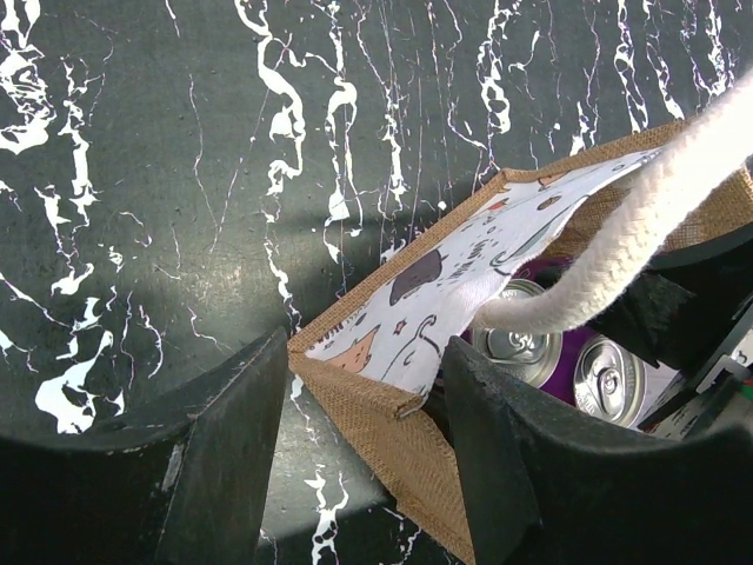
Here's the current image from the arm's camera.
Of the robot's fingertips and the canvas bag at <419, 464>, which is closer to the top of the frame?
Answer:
the robot's fingertips
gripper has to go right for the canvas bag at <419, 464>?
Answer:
yes
